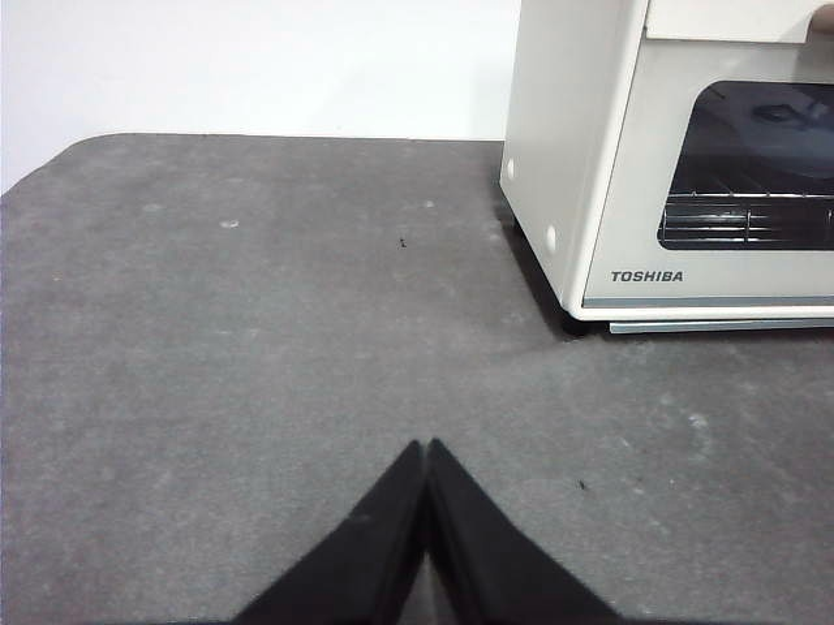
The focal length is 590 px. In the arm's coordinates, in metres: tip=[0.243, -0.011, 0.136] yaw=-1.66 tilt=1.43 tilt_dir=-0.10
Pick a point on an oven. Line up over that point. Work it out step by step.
Oven: at (679, 156)
Spot straight below the gripper: below the picture
Gap right in the picture ≈ 0.125 m
Gap up in the picture ≈ 0.202 m
Picture right, in the arm's axes = (cos(yaw), sin(yaw)) = (cos(-1.66), sin(-1.66)) = (-0.089, -0.996)
Picture up, in the arm's axes = (-sin(yaw), cos(yaw)) = (0.996, -0.089)
Move = gap right × picture right + gap up × picture up = 0.125 × (-0.089, -0.996) + 0.202 × (0.996, -0.089) = (0.190, -0.142) m
Target = tip + move = (0.243, -0.011) + (0.190, -0.142) = (0.433, -0.153) m
Length of the move = √(0.190² + (-0.142)²) = 0.237 m
Lined up before the move (within 0.02 m)? 0.237 ≥ 0.02, so no
